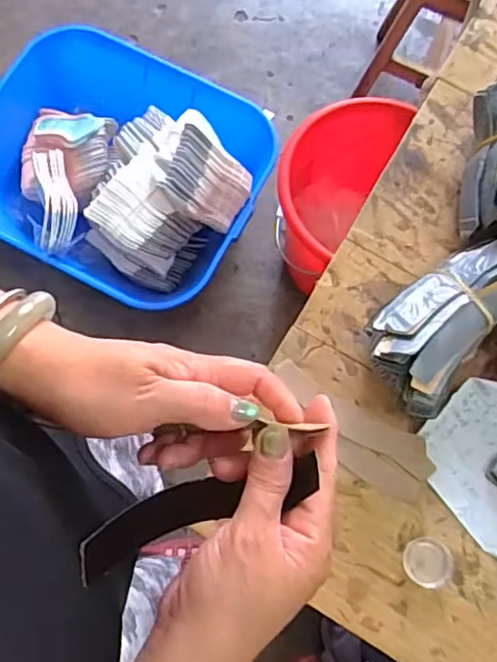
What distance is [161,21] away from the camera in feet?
5.052

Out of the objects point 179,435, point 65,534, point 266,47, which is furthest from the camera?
point 266,47

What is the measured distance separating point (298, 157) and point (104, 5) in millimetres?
695

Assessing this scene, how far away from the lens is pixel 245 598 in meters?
0.298

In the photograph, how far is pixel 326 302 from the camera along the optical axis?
68.4 cm

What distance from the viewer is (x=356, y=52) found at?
1.566 metres

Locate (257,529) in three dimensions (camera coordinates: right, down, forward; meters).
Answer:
(0.004, 0.097, 0.309)

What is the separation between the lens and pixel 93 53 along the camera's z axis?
1.337 m

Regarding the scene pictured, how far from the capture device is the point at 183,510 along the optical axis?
365 millimetres

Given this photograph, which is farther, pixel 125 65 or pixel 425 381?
pixel 125 65

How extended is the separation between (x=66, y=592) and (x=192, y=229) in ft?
3.259

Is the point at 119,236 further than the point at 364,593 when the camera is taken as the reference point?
Yes

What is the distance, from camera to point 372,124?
3.798 feet

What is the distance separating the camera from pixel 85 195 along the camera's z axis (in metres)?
1.301

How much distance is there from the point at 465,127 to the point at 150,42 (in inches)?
41.50

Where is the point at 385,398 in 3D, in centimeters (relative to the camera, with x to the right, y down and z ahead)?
(14.5, 7.1, 66.0)

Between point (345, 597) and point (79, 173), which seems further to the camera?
point (79, 173)

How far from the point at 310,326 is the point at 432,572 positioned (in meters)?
0.271

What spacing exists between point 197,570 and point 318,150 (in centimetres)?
107.0

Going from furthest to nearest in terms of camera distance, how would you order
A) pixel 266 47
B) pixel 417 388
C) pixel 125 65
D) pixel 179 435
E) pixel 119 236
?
pixel 266 47
pixel 125 65
pixel 119 236
pixel 417 388
pixel 179 435

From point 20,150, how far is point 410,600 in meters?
1.177

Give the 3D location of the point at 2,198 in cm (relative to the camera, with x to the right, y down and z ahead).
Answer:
(-52.9, -28.6, 133.3)

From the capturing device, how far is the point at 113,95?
1349mm
